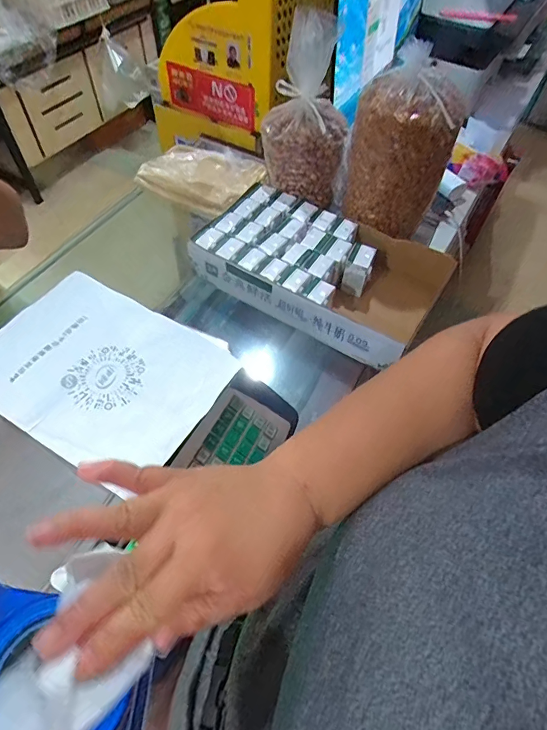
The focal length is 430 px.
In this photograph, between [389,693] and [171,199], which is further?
[171,199]

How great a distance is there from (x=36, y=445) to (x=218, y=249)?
16.17 inches

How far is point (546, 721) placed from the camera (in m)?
0.155

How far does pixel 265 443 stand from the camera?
1.822 ft

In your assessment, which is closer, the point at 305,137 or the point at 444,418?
the point at 444,418

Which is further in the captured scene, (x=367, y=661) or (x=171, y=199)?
(x=171, y=199)

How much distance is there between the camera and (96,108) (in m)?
2.249

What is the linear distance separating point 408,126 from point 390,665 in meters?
0.659

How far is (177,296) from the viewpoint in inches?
40.93

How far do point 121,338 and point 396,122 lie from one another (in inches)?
19.54

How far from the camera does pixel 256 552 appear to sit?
0.251m

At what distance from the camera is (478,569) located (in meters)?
0.202

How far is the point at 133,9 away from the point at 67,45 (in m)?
0.389

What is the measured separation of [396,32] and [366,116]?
45.4 cm

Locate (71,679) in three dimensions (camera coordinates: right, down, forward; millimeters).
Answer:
(-99, 154, 211)

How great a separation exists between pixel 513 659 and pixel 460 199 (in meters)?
1.291

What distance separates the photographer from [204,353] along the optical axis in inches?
20.55

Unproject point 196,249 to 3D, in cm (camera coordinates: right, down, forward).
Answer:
(-13.0, -19.2, 72.2)

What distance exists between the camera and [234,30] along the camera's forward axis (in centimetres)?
86.6

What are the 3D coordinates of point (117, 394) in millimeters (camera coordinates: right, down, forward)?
(-180, 35, 498)

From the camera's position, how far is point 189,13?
897mm

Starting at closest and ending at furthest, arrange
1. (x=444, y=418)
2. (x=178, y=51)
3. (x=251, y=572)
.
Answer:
(x=251, y=572)
(x=444, y=418)
(x=178, y=51)

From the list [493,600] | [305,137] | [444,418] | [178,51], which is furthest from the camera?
[178,51]
